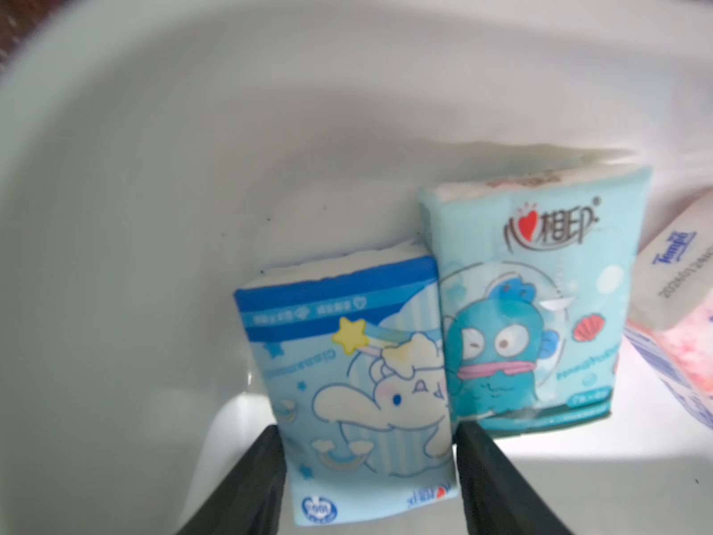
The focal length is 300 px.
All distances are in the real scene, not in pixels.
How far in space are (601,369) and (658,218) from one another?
2.01 inches

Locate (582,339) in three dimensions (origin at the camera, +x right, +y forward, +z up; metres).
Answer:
(0.060, 0.076, -0.018)

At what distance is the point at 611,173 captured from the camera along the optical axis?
0.069m

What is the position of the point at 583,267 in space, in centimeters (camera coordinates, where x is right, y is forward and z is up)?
(5.5, 7.0, 0.0)

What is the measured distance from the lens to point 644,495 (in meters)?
0.127

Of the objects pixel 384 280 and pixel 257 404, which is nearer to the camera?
pixel 384 280

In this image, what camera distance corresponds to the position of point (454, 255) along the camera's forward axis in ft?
0.232

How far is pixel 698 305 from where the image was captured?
0.079 metres

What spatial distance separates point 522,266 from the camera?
2.72 inches

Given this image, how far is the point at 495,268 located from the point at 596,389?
4.9 cm

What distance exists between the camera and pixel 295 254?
9.8cm

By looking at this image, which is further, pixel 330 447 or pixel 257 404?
pixel 257 404

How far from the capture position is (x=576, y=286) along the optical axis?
71 mm

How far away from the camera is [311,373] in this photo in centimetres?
7.8

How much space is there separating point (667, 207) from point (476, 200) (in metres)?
0.074

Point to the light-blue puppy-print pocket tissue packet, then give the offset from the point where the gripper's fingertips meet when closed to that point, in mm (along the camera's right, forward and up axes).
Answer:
[351,370], offset (-6, -18, 25)

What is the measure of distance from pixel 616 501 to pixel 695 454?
44 mm

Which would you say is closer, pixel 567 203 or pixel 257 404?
pixel 567 203
